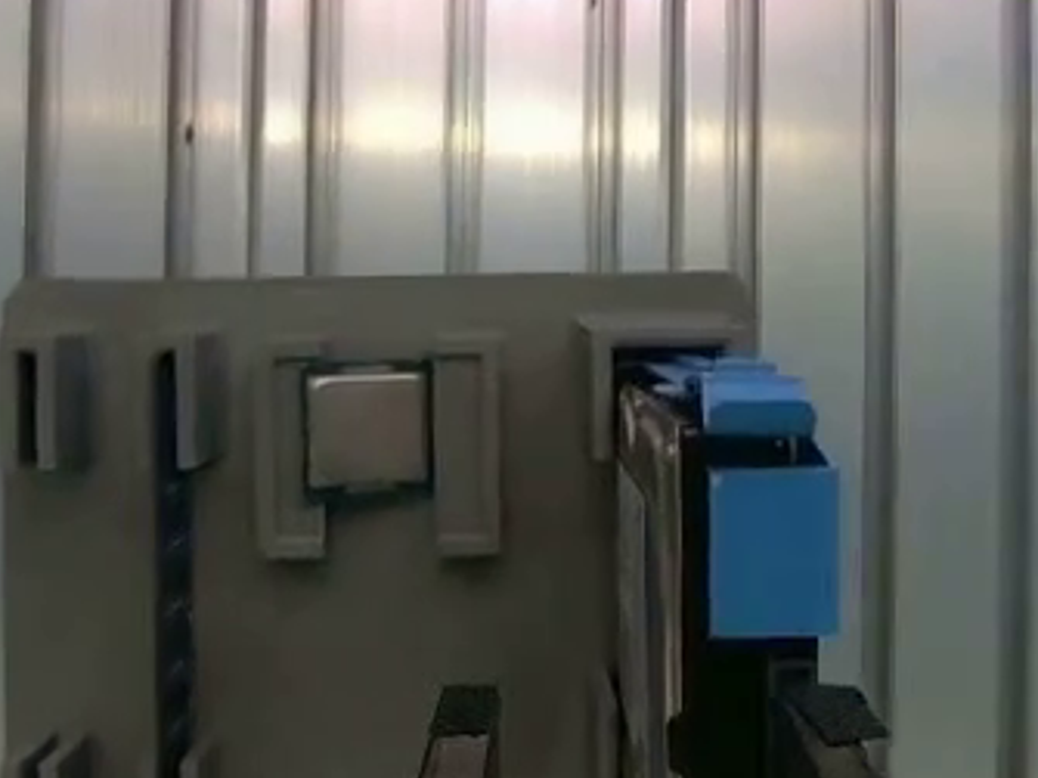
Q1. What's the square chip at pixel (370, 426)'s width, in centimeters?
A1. 3.3 cm

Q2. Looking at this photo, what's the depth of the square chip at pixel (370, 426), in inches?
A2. 13.0 in

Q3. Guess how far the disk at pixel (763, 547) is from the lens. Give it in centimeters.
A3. 19.0 cm

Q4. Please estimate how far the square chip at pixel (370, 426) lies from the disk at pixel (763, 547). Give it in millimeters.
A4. 163 mm

